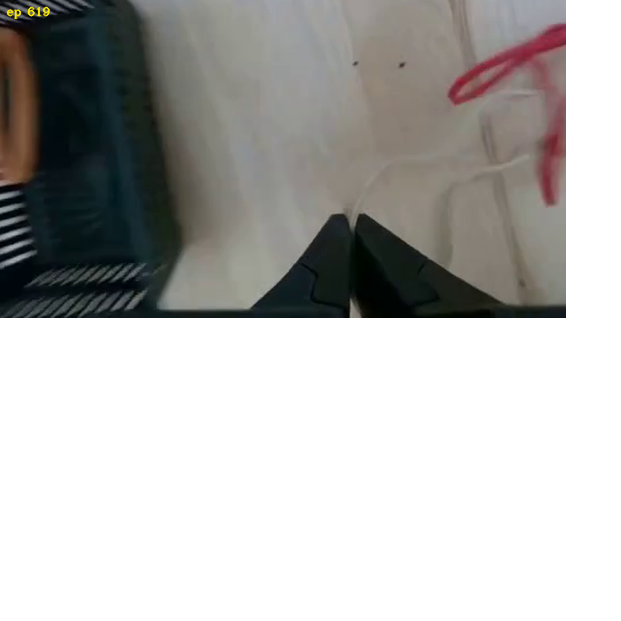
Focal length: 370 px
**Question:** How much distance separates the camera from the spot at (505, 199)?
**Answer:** 163mm

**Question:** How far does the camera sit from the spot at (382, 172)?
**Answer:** 173mm

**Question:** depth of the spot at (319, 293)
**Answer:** 61mm

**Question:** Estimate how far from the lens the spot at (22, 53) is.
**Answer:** 191mm

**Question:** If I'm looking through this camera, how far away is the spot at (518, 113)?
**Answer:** 158mm

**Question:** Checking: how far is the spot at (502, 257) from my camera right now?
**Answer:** 167mm

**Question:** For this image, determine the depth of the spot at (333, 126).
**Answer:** 175mm

